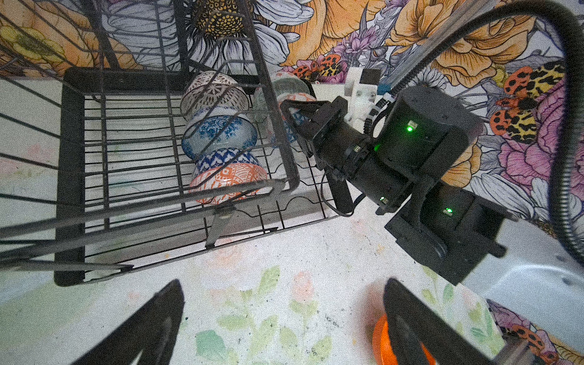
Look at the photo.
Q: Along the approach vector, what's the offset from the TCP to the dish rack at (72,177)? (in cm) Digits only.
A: 18.1
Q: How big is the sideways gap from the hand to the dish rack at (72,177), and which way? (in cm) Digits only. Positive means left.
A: +27.5
